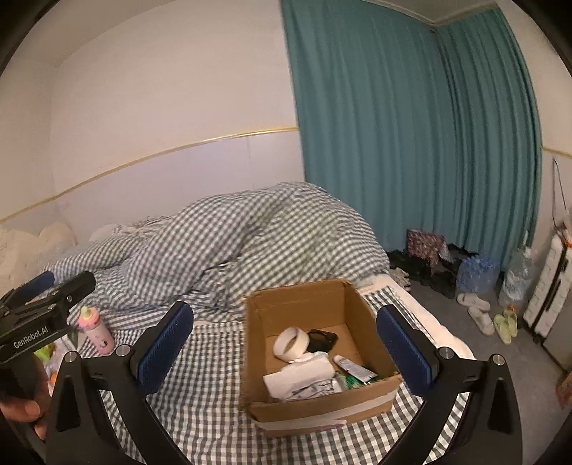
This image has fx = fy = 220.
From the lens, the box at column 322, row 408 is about 0.222 m away.
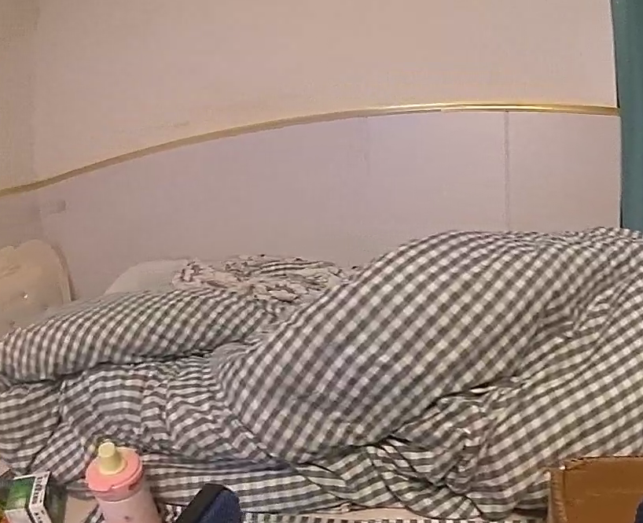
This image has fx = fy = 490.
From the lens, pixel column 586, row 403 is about 0.471 m away.
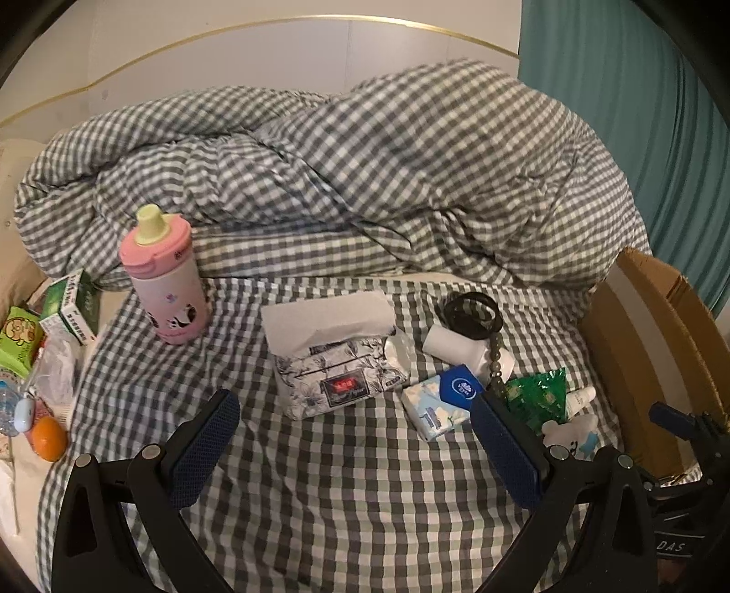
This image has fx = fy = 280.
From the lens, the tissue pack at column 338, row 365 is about 0.246 m away.
